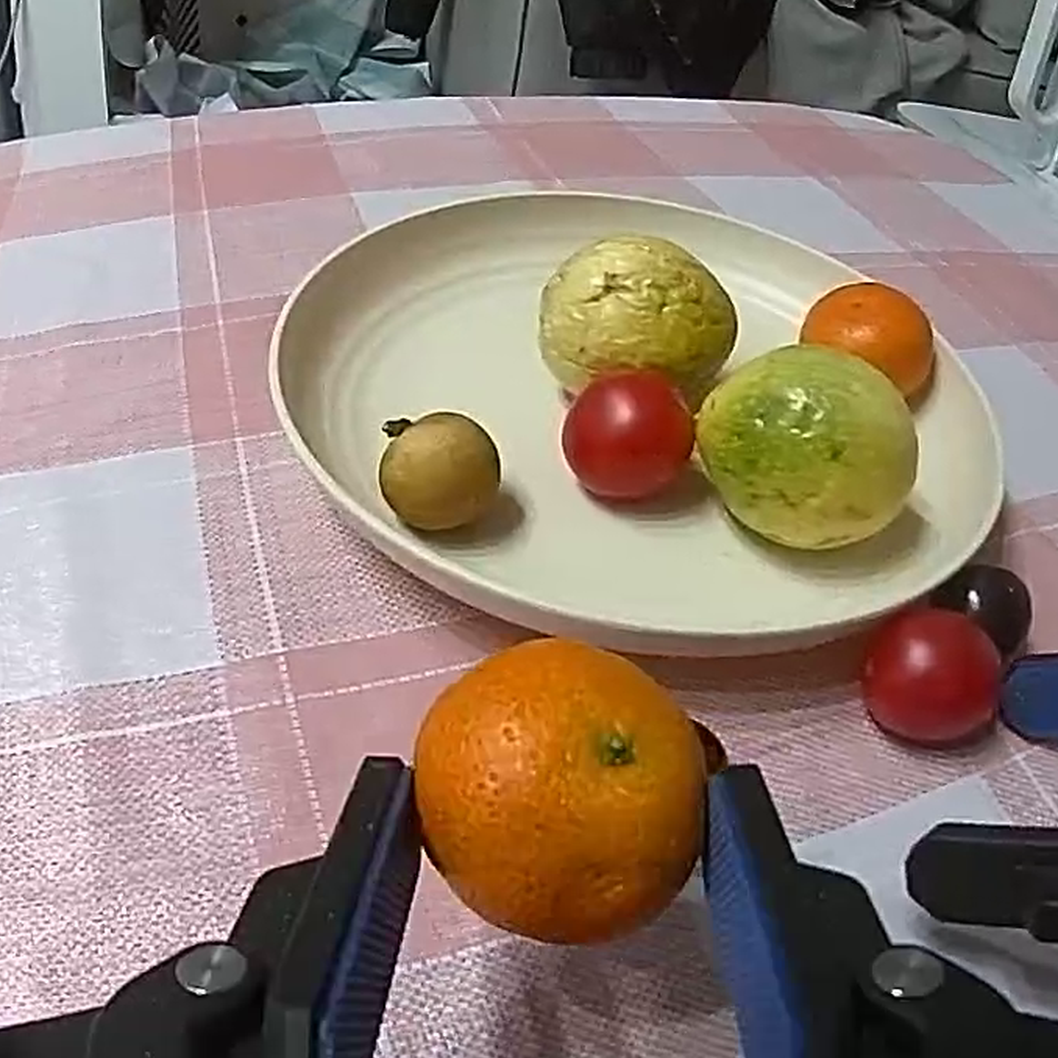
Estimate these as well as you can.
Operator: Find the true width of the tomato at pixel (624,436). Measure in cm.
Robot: 3.2 centimetres
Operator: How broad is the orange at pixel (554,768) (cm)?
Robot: 3.6 centimetres
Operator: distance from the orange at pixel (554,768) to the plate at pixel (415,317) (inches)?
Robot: 8.1 inches
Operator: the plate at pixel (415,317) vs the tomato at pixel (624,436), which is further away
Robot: the plate
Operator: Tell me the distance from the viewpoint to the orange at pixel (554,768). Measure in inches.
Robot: 4.5 inches
